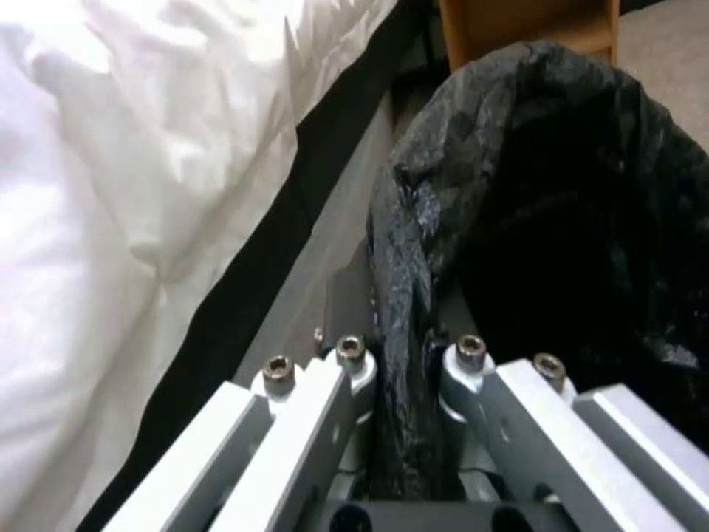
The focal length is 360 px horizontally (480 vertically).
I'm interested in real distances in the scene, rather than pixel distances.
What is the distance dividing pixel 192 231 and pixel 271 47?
0.17 metres

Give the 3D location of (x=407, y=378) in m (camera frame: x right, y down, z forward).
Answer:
(0.015, 0.023, 0.099)

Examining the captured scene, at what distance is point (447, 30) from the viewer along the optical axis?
1.00 metres

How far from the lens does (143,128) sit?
26.7 centimetres

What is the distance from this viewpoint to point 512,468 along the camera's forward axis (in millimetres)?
85

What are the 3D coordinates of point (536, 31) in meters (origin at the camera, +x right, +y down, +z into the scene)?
(0.541, -0.520, 1.057)

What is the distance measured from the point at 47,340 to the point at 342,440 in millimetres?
211

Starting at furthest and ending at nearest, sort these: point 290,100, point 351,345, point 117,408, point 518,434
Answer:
point 290,100 > point 117,408 > point 351,345 > point 518,434

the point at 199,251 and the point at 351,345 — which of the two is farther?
the point at 199,251

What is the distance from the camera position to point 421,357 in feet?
0.34

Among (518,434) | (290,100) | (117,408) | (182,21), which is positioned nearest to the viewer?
(518,434)

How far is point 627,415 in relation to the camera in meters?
0.08

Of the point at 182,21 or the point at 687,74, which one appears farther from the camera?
the point at 687,74

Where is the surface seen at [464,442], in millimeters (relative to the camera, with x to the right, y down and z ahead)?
(31, 37, 101)

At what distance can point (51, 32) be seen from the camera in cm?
22.1

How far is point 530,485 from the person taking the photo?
7.9 cm

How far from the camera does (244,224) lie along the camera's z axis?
369 millimetres

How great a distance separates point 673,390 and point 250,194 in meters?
0.34

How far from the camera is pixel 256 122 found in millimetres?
358

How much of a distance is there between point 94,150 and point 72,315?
0.08m

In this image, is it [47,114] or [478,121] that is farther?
[47,114]

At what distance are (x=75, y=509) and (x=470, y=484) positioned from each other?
26.0 cm
